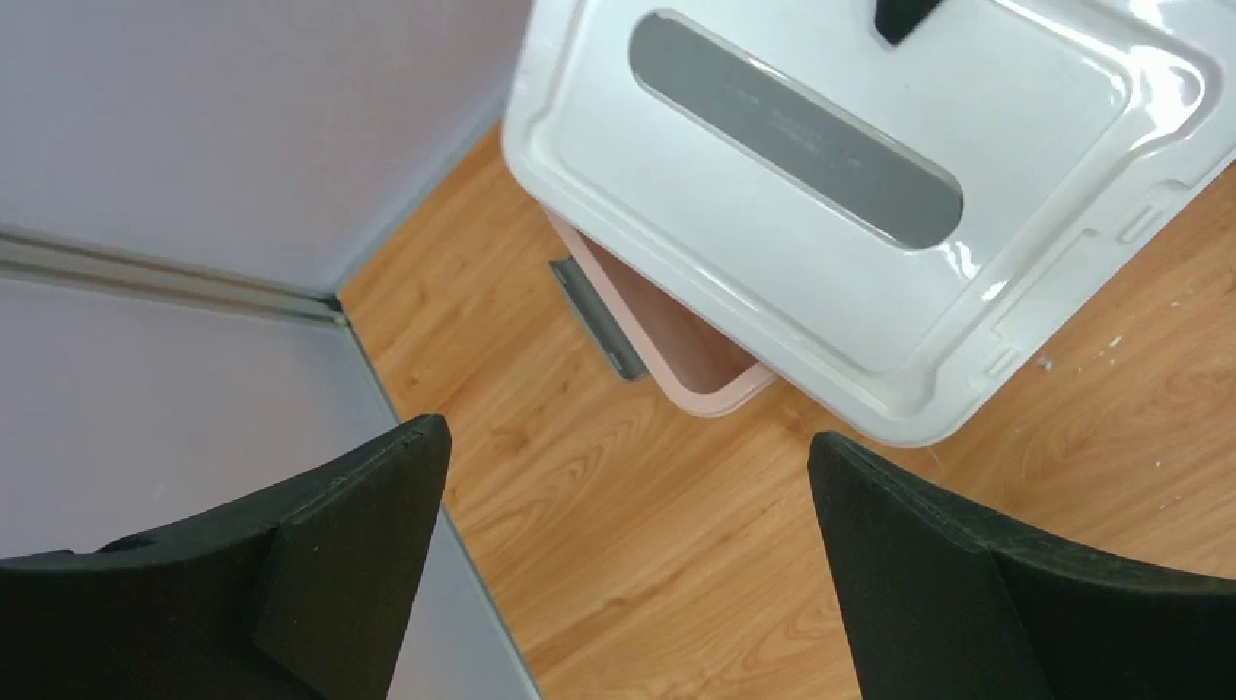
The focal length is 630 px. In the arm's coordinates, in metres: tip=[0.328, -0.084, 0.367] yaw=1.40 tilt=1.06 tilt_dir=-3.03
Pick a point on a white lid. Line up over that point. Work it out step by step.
White lid: pixel (706, 113)
Going straight down, the gripper lands at: (843, 439)
Gap right in the picture ≈ -0.030 m
Gap up in the picture ≈ 0.154 m
Picture right, in the arm's axes = (cos(yaw), sin(yaw)) = (cos(1.40), sin(1.40)) = (0.170, 0.985)
Picture up, in the arm's axes = (-sin(yaw), cos(yaw)) = (-0.985, 0.170)
Move = gap right × picture right + gap up × picture up = -0.030 × (0.170, 0.985) + 0.154 × (-0.985, 0.170) = (-0.157, -0.003) m
Target = tip + move = (0.328, -0.084) + (-0.157, -0.003) = (0.171, -0.087) m
Length of the move = √((-0.157)² + (-0.003)²) = 0.157 m
Lined up before moving (within 0.02 m)? 0.157 ≥ 0.02, so no
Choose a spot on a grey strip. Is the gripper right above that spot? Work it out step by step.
Grey strip: pixel (873, 178)
Going straight down, the gripper lands at: (843, 439)
Gap right in the picture ≈ 0.044 m
Gap up in the picture ≈ 0.112 m
Picture right, in the arm's axes = (cos(yaw), sin(yaw)) = (cos(1.40), sin(1.40)) = (0.170, 0.985)
Picture up, in the arm's axes = (-sin(yaw), cos(yaw)) = (-0.985, 0.170)
Move = gap right × picture right + gap up × picture up = 0.044 × (0.170, 0.985) + 0.112 × (-0.985, 0.170) = (-0.103, 0.062) m
Target = tip + move = (0.328, -0.084) + (-0.103, 0.062) = (0.225, -0.022) m
Length of the move = √((-0.103)² + 0.062²) = 0.120 m
Lined up (within 0.02 m)? 0.120 ≥ 0.02, so no
